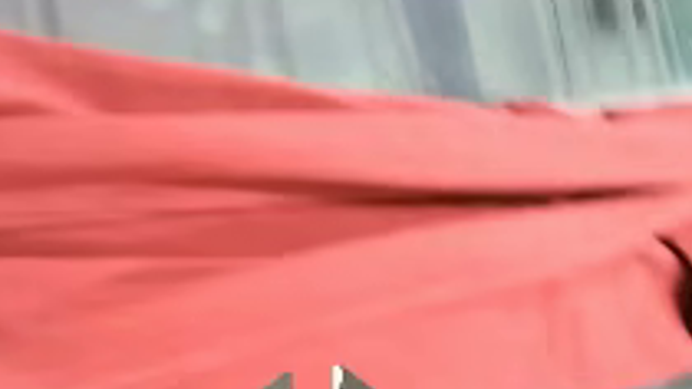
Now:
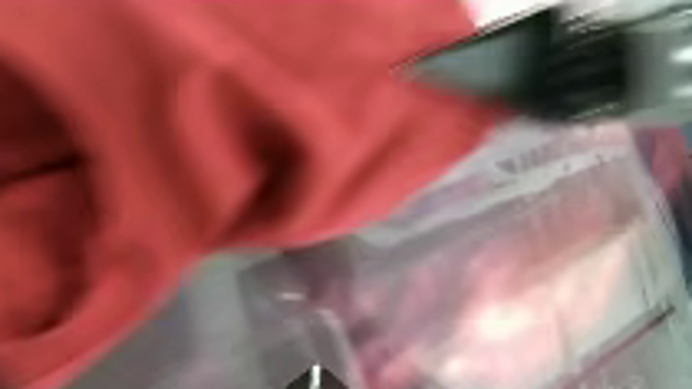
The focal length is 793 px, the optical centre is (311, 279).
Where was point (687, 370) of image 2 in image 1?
out of view
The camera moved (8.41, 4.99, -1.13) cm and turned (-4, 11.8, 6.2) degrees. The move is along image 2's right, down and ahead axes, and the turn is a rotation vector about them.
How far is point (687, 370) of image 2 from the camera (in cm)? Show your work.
In image 1: out of view, so can't triangulate
Depth by eye ≈ 76.9 cm
